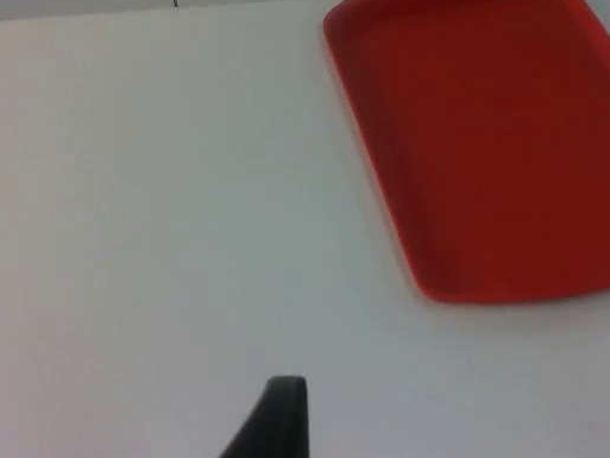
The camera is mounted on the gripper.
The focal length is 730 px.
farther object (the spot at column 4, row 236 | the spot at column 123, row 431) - the spot at column 4, row 236
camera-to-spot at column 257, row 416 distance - 102 millimeters
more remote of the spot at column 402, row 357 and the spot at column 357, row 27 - the spot at column 357, row 27
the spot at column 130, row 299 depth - 550 millimeters
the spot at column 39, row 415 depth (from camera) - 501 millimeters
